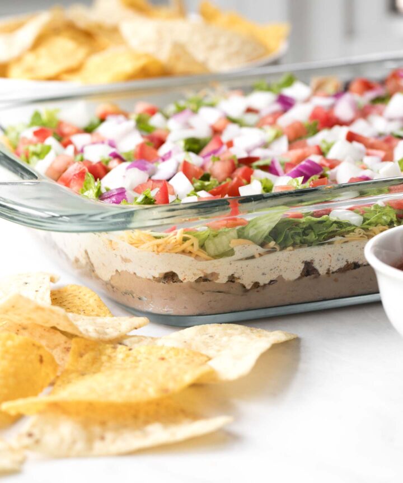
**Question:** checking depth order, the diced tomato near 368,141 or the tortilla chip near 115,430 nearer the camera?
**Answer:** tortilla chip

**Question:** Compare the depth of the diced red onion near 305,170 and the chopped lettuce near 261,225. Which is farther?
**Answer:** diced red onion

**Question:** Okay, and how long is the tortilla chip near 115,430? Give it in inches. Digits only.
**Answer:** 2.6

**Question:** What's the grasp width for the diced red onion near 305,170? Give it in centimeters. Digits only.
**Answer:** 0.8

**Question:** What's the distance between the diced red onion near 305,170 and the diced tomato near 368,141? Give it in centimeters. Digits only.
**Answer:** 6.5

